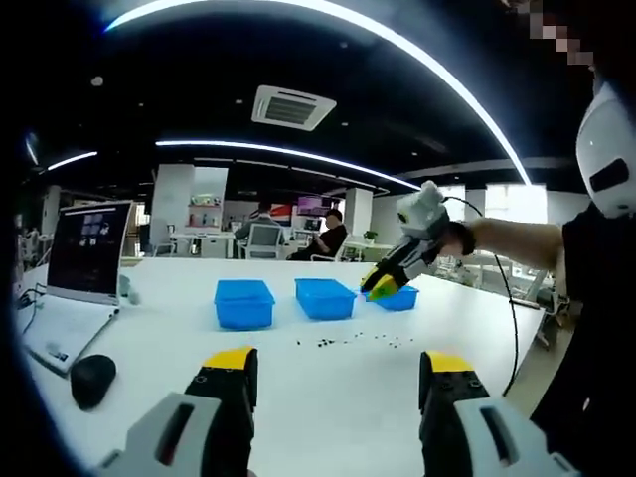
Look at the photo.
Camera-to-blue bins located at (x=325, y=297) range? I need it in m. Digits only. 0.45
If I'm looking through this camera, how far away is the ceiling vent located at (x=291, y=107)? I need it in m. Digits only. 2.04
Is the distance from the camera to the resistors located at (x=355, y=337) greater than the distance to the long white table located at (x=327, y=389)? Answer yes or no. Yes
Estimate the real-world distance between the ceiling vent located at (x=291, y=107) and the blue bins located at (x=325, y=297). I need it in m. Digits only. 2.52
Depth check: which is nearer the camera, the spot at pixel (x=328, y=187) or the spot at pixel (x=161, y=337)? spot at pixel (x=161, y=337)
Tell me how far into the scene the spot at pixel (x=489, y=360) sits, measured from the camera. I need it in m. Digits only. 0.27
distance camera the spot at pixel (x=383, y=93)
I need it in m. Digits only. 1.79
Find the distance between the spot at pixel (x=371, y=117) and the camera. I need it in m. Digits only. 2.36
